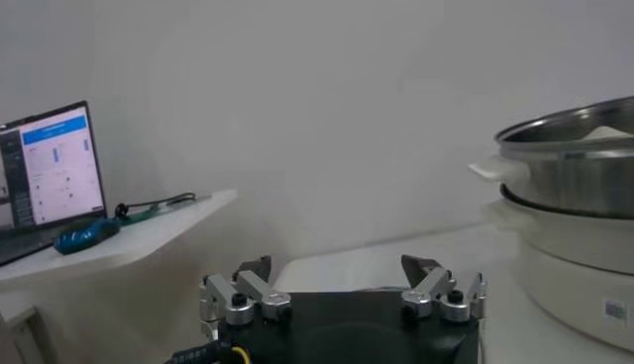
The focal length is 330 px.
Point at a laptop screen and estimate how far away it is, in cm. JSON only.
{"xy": [53, 168], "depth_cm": 69.3}
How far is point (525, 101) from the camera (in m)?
0.65
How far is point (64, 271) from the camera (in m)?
0.38
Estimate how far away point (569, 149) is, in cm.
29.8
